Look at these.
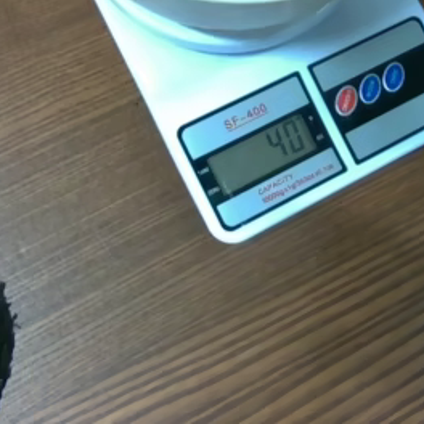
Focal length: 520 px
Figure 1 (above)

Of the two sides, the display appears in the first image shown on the right.
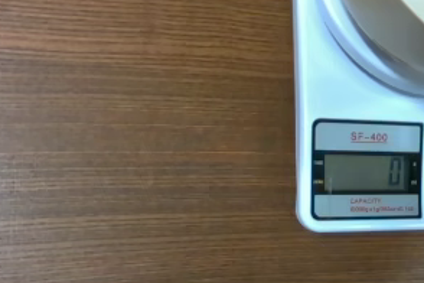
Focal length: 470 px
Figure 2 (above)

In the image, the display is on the right.
